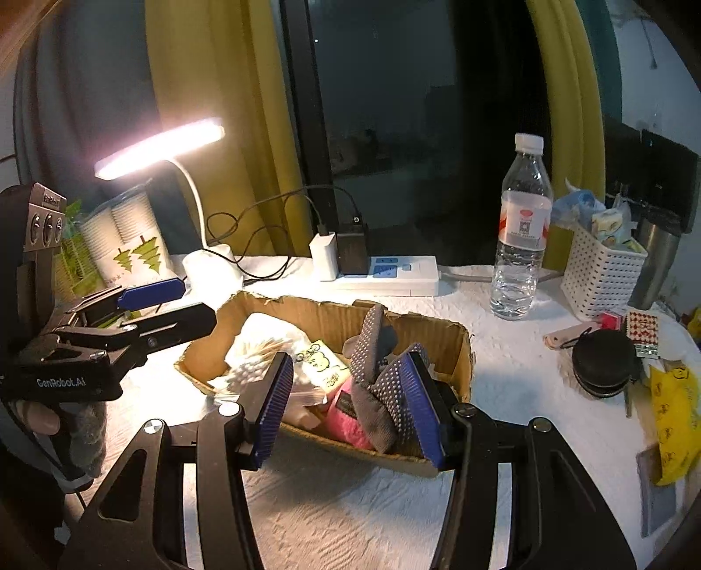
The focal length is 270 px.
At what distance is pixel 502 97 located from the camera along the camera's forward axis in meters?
0.559

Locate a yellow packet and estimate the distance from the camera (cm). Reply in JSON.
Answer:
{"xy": [320, 364], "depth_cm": 25.7}

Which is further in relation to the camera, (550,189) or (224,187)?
(224,187)

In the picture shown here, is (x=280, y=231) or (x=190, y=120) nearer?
(x=190, y=120)

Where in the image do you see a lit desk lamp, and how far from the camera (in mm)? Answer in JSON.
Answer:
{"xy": [206, 263], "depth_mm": 397}

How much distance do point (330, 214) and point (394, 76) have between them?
0.454 meters

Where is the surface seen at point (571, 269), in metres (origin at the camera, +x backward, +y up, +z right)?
(-0.294, 0.025, 0.332)

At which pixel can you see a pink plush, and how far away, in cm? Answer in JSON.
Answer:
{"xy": [346, 421], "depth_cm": 19.7}

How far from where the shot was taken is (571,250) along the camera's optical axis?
0.966ft

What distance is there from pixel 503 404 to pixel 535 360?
75mm

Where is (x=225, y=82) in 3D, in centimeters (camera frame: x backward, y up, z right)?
(-38.3, 40.7, -24.2)

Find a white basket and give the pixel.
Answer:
[600, 276]

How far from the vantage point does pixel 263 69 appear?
1.220ft

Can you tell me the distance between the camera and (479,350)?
274 mm

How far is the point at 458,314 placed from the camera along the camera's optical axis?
1.074ft

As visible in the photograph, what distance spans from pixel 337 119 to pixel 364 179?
0.655ft

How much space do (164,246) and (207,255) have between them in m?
0.093

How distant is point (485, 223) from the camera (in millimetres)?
786

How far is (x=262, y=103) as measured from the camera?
0.425 meters

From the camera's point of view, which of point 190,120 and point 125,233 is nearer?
point 125,233

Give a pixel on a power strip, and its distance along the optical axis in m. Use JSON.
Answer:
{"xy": [386, 274], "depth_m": 0.381}

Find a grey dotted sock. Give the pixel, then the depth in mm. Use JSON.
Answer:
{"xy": [372, 360], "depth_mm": 184}

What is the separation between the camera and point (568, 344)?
0.790ft
